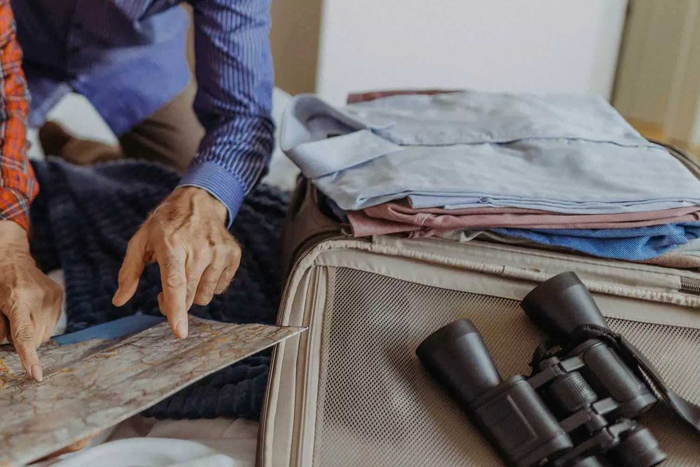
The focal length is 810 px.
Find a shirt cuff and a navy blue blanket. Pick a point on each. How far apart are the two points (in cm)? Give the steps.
Shirt cuff: at (216, 186), depth ≈ 88.8 cm
Navy blue blanket: at (99, 251), depth ≈ 94.4 cm
Difference across the image ≈ 16.3 cm
Depth difference = 94.4 − 88.8 = 5.6 cm
Straight-line distance = √(difference across the image² + depth difference²) = √(16.3² + 5.6²) = 17.2 cm
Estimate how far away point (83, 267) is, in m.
0.915
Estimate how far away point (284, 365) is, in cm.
71.9
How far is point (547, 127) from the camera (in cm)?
89.5
